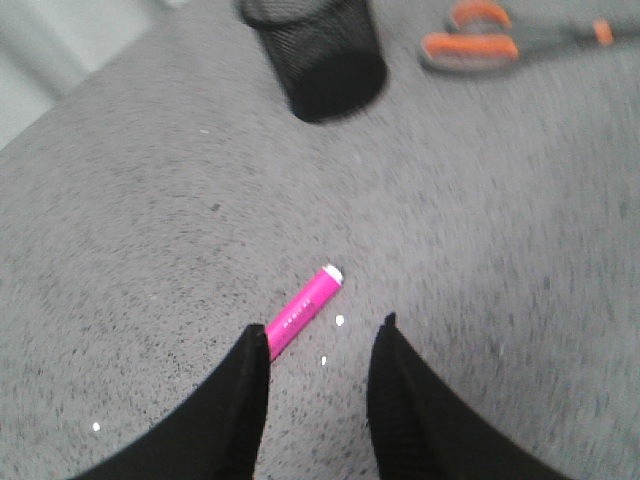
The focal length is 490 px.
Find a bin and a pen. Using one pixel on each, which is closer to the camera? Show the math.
Bin: at (325, 55), depth ~ 31.5 cm
Pen: at (305, 309), depth ~ 28.3 cm
Comparison: 28.3 < 31.5
Closer: pen
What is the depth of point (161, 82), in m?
0.467
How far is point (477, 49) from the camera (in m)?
0.347
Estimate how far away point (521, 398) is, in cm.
23.5
